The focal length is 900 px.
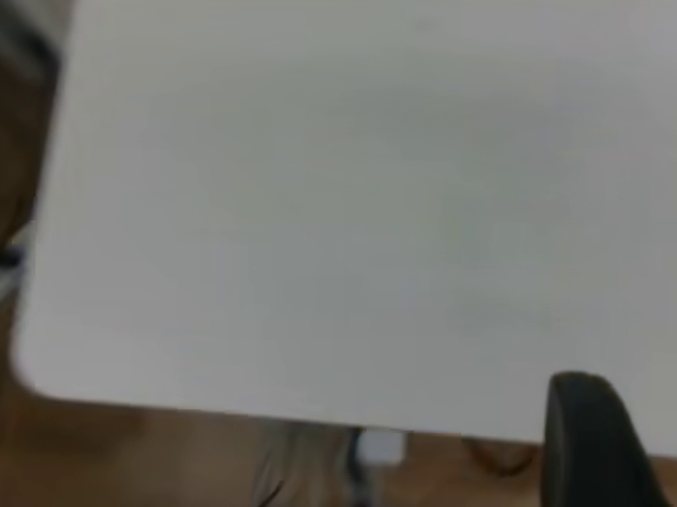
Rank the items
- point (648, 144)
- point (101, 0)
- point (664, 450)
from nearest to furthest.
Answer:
1. point (664, 450)
2. point (648, 144)
3. point (101, 0)

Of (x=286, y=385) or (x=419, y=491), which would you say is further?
(x=419, y=491)

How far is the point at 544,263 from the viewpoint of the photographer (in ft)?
1.585

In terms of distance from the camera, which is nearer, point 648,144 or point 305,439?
point 648,144

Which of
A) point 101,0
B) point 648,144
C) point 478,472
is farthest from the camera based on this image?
point 478,472

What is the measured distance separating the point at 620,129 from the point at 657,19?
7.0 cm

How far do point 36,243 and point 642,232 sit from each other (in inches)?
13.49

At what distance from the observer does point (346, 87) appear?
1.735 ft

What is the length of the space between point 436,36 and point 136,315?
236 mm

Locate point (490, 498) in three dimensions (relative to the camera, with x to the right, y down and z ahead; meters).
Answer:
(0.219, 0.355, 1.314)

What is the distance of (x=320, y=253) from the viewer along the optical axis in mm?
506

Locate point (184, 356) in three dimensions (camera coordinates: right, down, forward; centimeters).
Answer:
(-8.5, 5.7, 50.6)

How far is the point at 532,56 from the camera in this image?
0.514 meters

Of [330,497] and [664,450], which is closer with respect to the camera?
[664,450]

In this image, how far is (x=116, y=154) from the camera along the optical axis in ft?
1.782

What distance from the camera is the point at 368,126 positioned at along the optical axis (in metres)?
0.520

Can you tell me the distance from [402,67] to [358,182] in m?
0.075

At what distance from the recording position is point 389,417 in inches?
18.82

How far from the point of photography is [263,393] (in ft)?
1.617

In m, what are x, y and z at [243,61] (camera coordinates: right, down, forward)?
(-0.057, -0.116, 0.544)

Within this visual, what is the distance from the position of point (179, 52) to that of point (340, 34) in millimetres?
99

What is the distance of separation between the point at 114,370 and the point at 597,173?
11.32 inches

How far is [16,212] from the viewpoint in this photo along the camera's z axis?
1602 mm
